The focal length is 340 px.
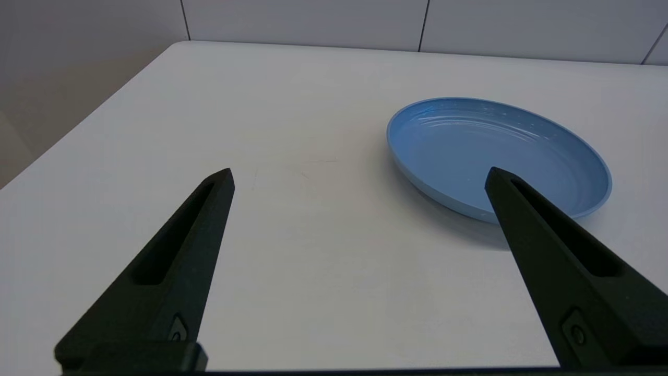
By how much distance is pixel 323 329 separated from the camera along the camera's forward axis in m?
0.20

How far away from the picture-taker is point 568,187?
0.30 metres

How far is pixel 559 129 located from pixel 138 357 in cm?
40.4

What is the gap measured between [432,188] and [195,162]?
0.22 metres

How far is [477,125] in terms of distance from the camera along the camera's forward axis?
38.4 centimetres

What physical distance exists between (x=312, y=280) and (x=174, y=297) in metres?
0.16

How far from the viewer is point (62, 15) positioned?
0.55 m

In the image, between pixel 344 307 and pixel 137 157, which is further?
pixel 137 157

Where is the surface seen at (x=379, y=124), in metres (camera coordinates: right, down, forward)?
(0.047, -0.080, 0.395)

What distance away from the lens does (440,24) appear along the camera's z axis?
56.9 cm

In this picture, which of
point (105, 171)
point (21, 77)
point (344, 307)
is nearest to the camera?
point (344, 307)

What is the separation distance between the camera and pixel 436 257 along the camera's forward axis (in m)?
0.25

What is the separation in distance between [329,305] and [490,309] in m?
0.10

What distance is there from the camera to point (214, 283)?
0.741 feet

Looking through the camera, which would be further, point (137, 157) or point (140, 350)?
point (137, 157)

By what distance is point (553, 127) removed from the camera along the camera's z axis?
1.156 feet

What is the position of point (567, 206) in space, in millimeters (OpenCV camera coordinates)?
(193, 11, 283)

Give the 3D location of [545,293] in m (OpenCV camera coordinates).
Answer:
(0.054, 0.026, 0.088)

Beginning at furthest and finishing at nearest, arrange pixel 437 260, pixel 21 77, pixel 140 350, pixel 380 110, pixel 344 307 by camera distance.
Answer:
pixel 21 77 → pixel 380 110 → pixel 437 260 → pixel 344 307 → pixel 140 350

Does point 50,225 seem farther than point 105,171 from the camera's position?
No

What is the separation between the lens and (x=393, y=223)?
27.5 centimetres

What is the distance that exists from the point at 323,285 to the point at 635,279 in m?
0.18

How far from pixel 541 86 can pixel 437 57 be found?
17.3 centimetres
